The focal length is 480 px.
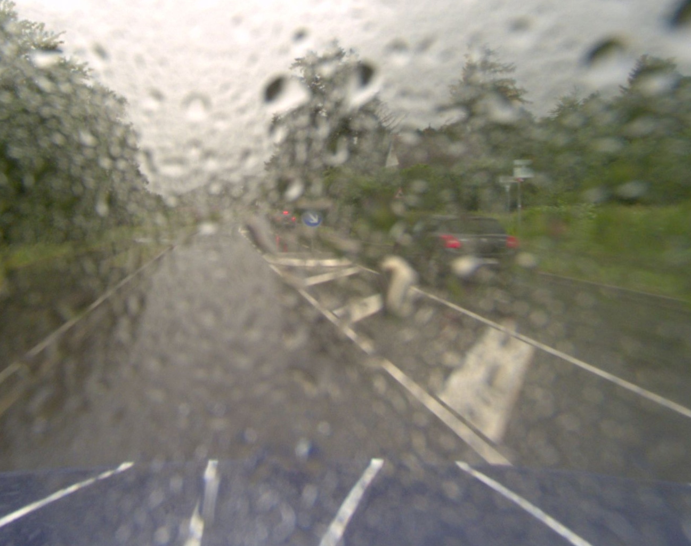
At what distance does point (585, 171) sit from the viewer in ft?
155

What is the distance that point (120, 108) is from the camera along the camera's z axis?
52215 mm

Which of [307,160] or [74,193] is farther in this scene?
[307,160]

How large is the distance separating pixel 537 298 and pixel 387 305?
312 centimetres

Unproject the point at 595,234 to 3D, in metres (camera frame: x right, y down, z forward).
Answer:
(7.98, -1.48, 19.30)

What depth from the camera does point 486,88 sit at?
71.6 metres

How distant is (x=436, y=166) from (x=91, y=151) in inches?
1352

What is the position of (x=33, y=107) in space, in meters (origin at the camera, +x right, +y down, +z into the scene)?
(-14.60, -7.70, 19.34)

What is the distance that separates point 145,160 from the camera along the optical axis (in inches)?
2122

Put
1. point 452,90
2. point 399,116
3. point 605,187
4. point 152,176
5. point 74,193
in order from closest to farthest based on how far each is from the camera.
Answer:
point 74,193, point 605,187, point 152,176, point 399,116, point 452,90

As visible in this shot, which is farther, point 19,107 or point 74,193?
point 74,193

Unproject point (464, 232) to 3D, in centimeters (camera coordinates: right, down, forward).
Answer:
(211, -84, 1025)

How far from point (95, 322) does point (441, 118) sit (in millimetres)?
65138

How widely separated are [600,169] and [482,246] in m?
41.4

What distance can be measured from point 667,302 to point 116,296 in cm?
964

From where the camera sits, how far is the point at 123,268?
41.3ft

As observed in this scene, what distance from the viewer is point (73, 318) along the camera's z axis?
673cm

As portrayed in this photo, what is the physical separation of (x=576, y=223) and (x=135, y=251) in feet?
61.6

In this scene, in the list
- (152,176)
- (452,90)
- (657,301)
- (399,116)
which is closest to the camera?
(657,301)

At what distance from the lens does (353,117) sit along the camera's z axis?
57.6 meters

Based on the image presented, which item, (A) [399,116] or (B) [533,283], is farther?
(A) [399,116]

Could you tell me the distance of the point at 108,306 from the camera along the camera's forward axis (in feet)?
26.1

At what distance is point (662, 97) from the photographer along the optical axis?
233 feet
